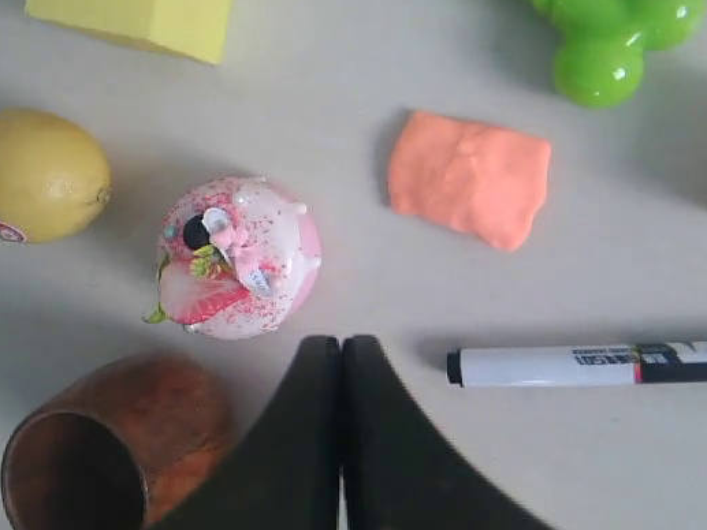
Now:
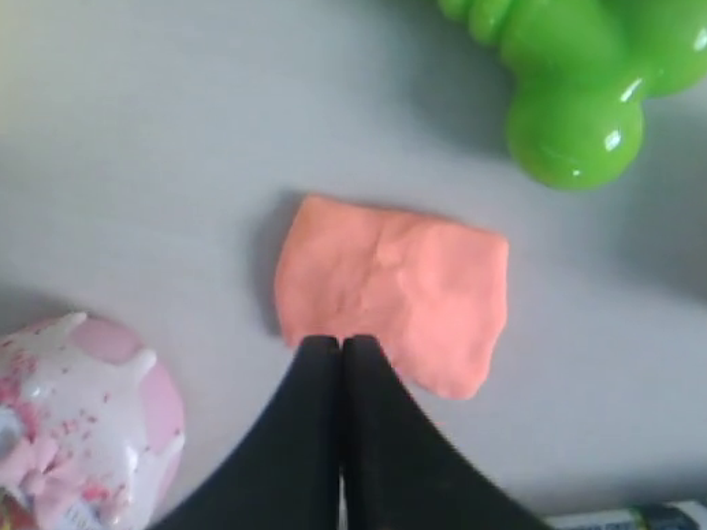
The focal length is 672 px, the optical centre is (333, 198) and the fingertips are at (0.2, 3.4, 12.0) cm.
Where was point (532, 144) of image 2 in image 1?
[567, 75]
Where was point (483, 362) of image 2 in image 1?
[526, 223]
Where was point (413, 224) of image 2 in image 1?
[485, 130]
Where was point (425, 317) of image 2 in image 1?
[488, 188]
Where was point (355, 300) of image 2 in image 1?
[441, 175]
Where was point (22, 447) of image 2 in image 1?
[229, 230]
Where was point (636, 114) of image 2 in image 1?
[637, 57]
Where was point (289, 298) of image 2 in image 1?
[398, 176]
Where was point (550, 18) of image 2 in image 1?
out of view
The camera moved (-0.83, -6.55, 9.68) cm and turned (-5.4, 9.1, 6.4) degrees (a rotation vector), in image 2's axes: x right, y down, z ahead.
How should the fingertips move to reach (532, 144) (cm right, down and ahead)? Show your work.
Same point in image 1: (567, 75)
Lens distortion: small
Without the rotation = (567, 75) rotated by (5.4, -9.1, -6.4) degrees = (439, -5)
Disparity in y = -5 - 144 = -149 px
Pixels from centre = -5 - 198 = -203 px
Depth = (focal length * move down - pixels from centre * move ahead) / disparity = (672 * (-6.55) - (-203) * 9.68) / (-149) = (-4401.6 - (-1965.04)) / (-149) = -2436.56 / (-149) = 16.4 cm
Right of the camera = (x - centre x) * depth / focal length = (532 - 333) * 16.4 / 672 = 4.9 cm
Down from the camera = (y - centre y) * depth / focal length = (144 - 198) * 16.4 / 672 = -1.3 cm
Offset = (right, down, depth) - fingertips = (4.9, -1.3, 16.4) - (0.2, 3.4, 12.0) = (4.7, -4.7, 4.4) cm
Between the fingers? no
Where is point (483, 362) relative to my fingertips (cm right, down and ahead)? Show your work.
Same point in image 1: (526, 223)
Lens distortion: small
Without the rotation = (526, 223) rotated by (5.4, -9.1, -6.4) degrees = (413, 145)
Disparity in y = 145 - 362 = -217 px
Pixels from centre = 145 - 198 = -53 px
Depth = (focal length * move down - pixels from centre * move ahead) / disparity = (672 * (-6.55) - (-53) * 9.68) / (-217) = (-4401.6 - (-513.04)) / (-217) = -3888.56 / (-217) = 17.9 cm
Right of the camera = (x - centre x) * depth / focal length = (483 - 333) * 17.9 / 672 = 4.0 cm
Down from the camera = (y - centre y) * depth / focal length = (362 - 198) * 17.9 / 672 = 4.4 cm
Offset = (right, down, depth) - fingertips = (4.0, 4.4, 17.9) - (0.2, 3.4, 12.0) = (3.8, 1.0, 5.9) cm
Between the fingers? no
